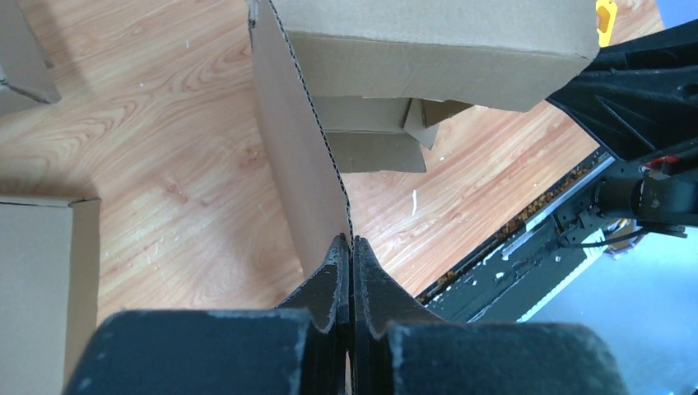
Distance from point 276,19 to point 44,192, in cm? 35.8
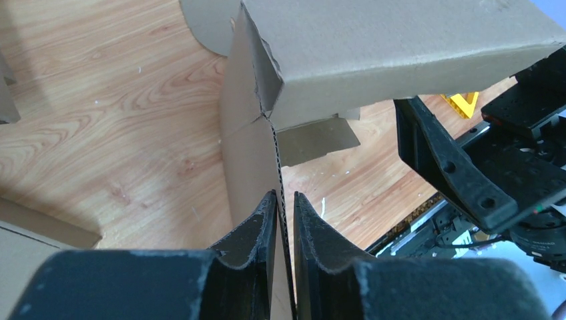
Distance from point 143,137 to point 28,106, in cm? 12.2
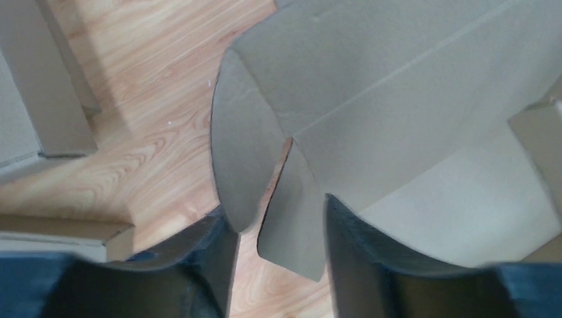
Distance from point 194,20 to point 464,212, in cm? 39.2
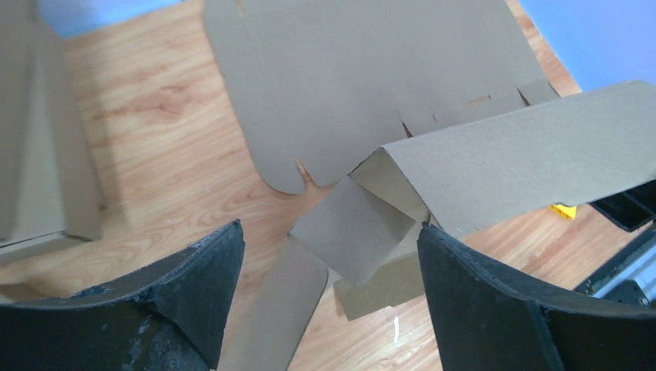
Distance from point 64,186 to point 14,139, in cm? 5.7
